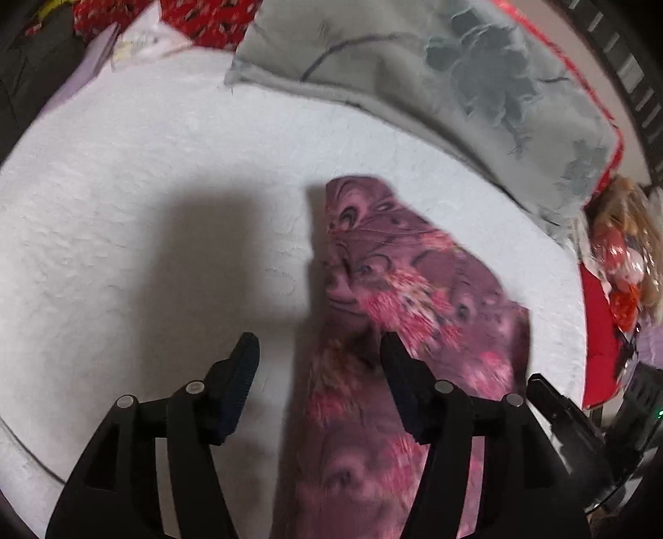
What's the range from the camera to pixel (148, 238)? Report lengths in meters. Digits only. 0.174
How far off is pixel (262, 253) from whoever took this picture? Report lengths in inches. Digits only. 7.8
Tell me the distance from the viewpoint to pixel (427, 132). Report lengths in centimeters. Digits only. 27.9
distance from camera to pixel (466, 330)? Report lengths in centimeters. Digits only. 17.2
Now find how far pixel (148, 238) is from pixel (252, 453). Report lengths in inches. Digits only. 7.3
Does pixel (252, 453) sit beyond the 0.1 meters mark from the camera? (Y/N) Y
